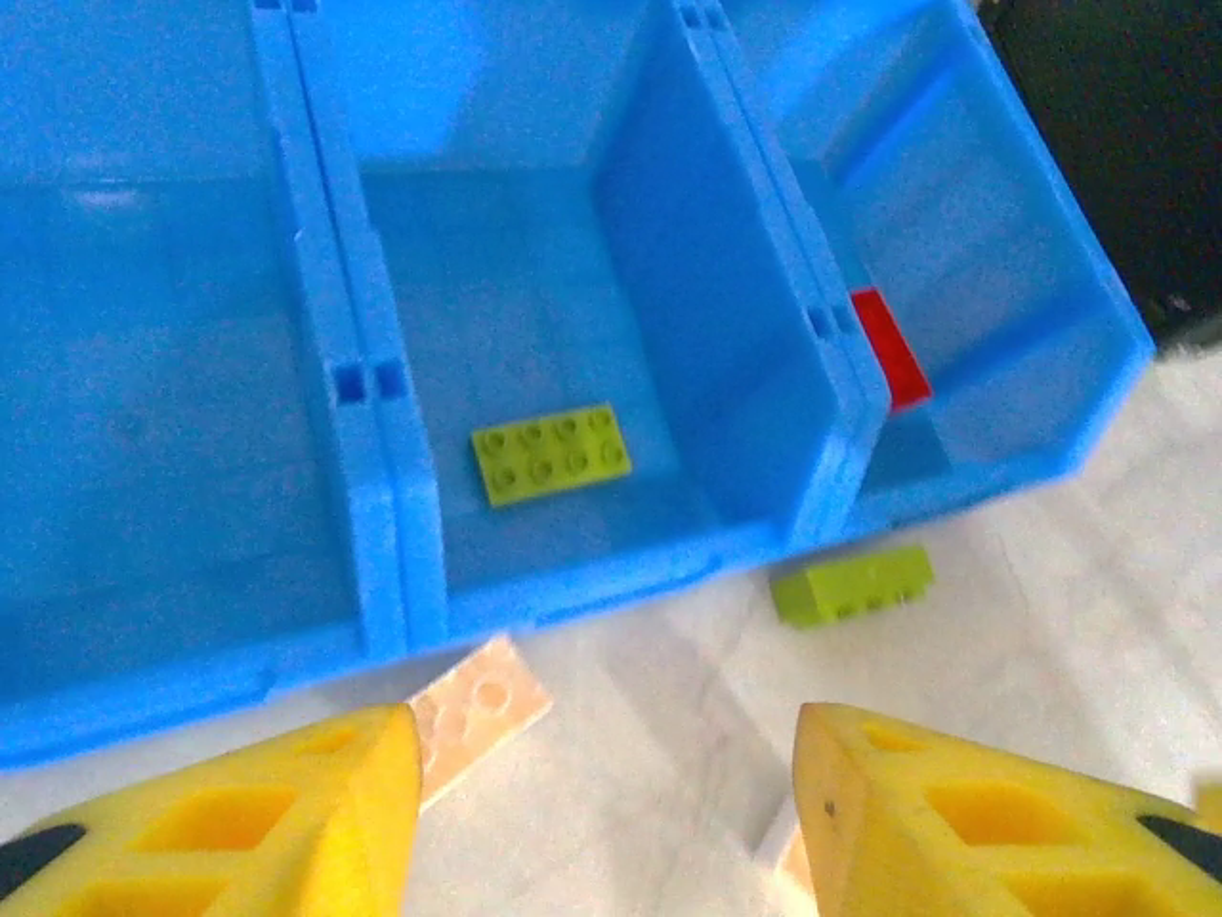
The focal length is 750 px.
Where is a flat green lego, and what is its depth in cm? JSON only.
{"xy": [554, 453], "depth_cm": 31.8}
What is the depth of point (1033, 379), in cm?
34.2
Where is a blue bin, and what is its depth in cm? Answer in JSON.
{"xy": [382, 497], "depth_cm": 18.9}
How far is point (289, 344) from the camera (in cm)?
30.8
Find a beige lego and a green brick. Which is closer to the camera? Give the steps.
Beige lego: at (468, 711), depth ≈ 26.3 cm
Green brick: at (852, 583), depth ≈ 31.6 cm
Compare the depths: 26.3 < 31.6
Closer: beige lego
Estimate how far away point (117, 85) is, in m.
0.271
